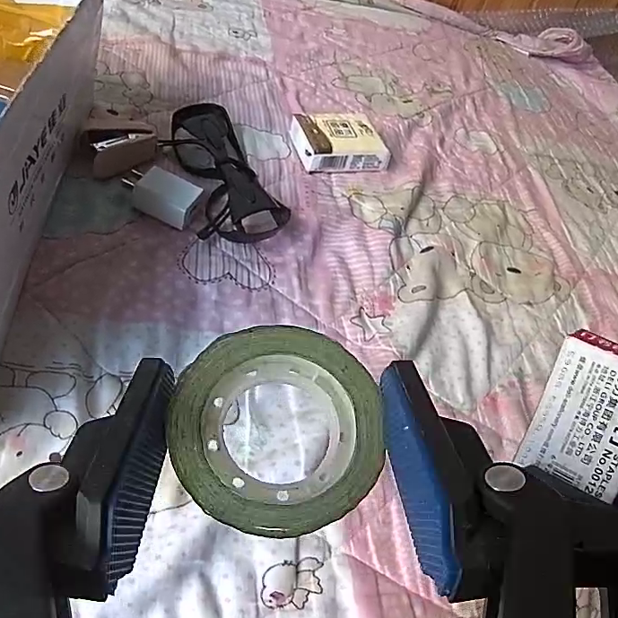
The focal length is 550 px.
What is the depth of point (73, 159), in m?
0.401
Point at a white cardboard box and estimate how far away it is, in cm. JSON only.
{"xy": [8, 196], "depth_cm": 25.5}
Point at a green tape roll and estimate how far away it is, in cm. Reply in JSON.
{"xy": [277, 519], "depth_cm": 10.8}
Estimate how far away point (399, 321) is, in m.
0.357
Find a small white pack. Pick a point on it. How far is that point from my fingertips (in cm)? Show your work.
Where the fingertips would meet: at (275, 373), depth ≈ 13.1 cm
Small white pack: at (340, 147), depth ≈ 45.2 cm
Forward = object depth − fingertip depth = 45.2 − 13.1 = 32.1 cm
Right of the fingertips ≈ 5.3 cm
Down from the fingertips ≈ -10.3 cm
Distance = √(forward² + right² + down²) = √(32.1² + 5.3² + (-10.3)²) = 34.1 cm
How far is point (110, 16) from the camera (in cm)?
56.9
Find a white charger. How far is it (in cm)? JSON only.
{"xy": [169, 196], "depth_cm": 37.4}
